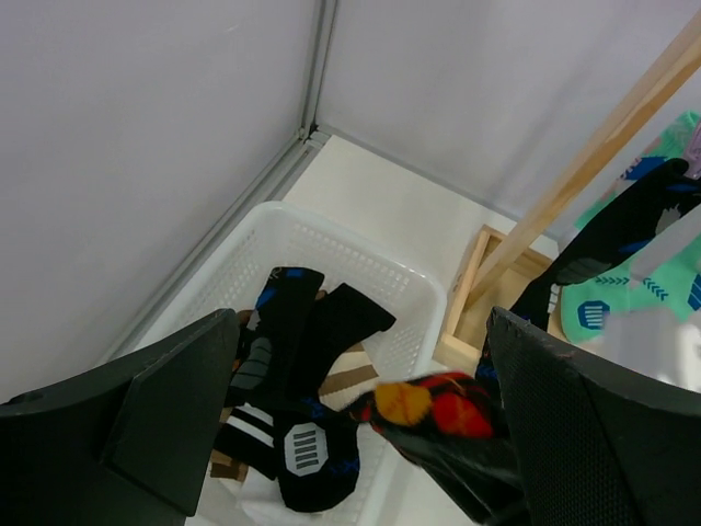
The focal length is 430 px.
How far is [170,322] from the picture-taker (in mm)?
427

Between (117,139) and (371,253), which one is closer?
(117,139)

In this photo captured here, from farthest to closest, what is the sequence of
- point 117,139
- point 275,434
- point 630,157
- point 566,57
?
1. point 630,157
2. point 566,57
3. point 275,434
4. point 117,139

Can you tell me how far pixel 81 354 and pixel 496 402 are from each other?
0.470 meters

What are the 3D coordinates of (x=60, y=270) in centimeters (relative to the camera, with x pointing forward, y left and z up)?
(39.4, 27.5, -0.6)

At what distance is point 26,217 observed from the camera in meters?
0.332

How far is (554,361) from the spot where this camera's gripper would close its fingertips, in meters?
0.069

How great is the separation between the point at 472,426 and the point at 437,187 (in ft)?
2.004

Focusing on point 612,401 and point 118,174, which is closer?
point 612,401

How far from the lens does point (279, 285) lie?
1.796 ft

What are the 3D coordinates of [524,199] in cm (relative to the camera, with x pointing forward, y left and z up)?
(78.2, -30.8, 11.7)

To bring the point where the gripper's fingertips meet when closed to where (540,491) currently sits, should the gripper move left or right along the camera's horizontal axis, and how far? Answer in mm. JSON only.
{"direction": "right", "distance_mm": 44}

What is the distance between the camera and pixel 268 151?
2.438 feet

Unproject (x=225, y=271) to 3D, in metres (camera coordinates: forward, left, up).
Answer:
(0.497, 0.152, -0.009)

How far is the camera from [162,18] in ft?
1.210

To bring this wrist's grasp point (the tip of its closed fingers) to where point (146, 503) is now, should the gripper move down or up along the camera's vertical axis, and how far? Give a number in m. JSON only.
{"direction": "down", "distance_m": 0.031}

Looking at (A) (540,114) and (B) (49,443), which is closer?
(B) (49,443)

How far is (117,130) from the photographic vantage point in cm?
38.1

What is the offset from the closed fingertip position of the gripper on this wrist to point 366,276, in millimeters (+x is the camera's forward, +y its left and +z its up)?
(411, -12, 2)

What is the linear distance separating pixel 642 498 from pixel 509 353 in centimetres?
6.0

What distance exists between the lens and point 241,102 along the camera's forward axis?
0.572 m

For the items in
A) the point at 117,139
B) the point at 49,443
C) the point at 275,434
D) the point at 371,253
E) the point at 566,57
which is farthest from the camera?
the point at 566,57

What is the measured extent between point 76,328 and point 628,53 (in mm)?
757

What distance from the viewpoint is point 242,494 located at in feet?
1.395

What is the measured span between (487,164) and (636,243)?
36.9cm

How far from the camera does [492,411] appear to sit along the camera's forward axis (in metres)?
0.235

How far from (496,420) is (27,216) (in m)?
0.370
